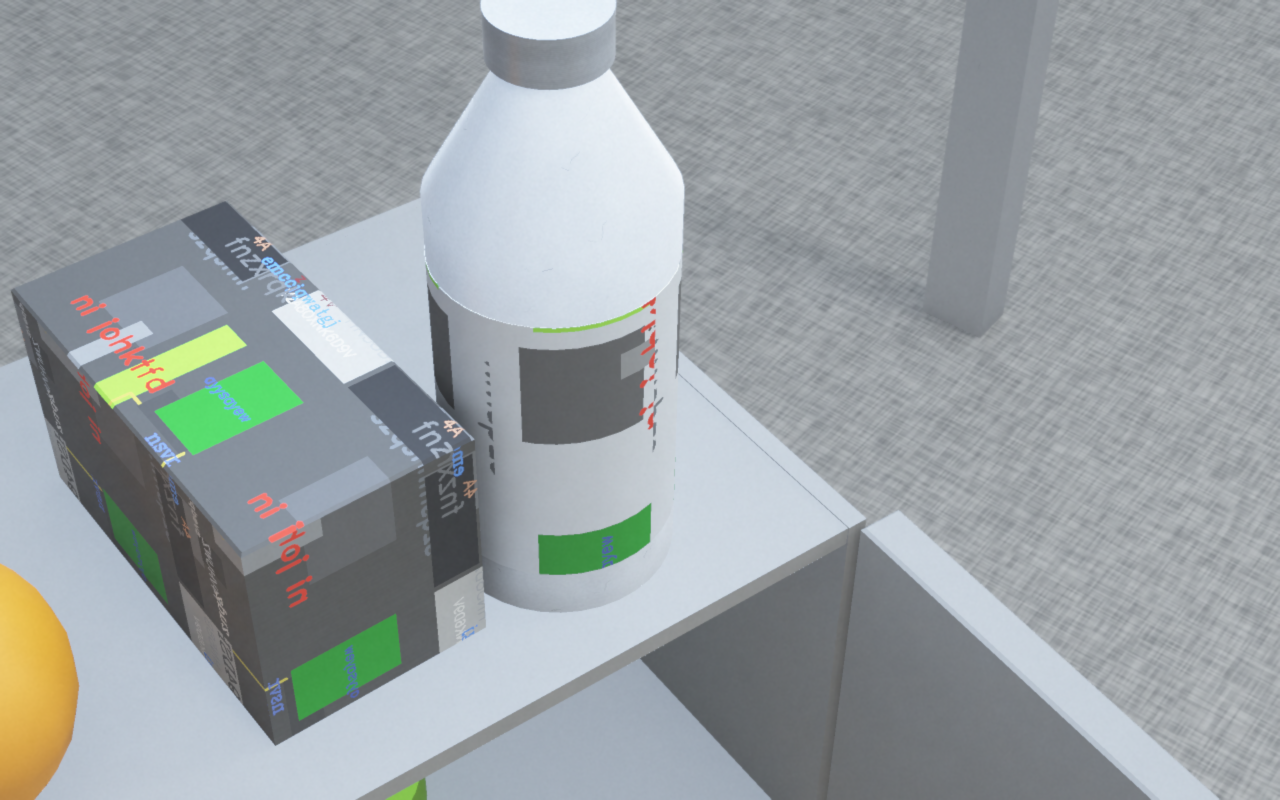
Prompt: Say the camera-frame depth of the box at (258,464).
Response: From the look of it, the box at (258,464) is 46.8 cm from the camera.

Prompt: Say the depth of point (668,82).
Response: From the look of it, point (668,82) is 284.7 cm from the camera.

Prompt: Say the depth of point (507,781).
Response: From the look of it, point (507,781) is 67.1 cm from the camera.

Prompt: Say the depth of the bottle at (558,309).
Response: From the look of it, the bottle at (558,309) is 45.7 cm from the camera.

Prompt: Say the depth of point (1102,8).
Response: From the look of it, point (1102,8) is 301.1 cm from the camera.

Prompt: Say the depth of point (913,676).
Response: From the look of it, point (913,676) is 56.1 cm from the camera.

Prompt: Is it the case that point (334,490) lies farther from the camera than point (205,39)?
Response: no

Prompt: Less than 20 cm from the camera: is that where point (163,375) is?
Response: no

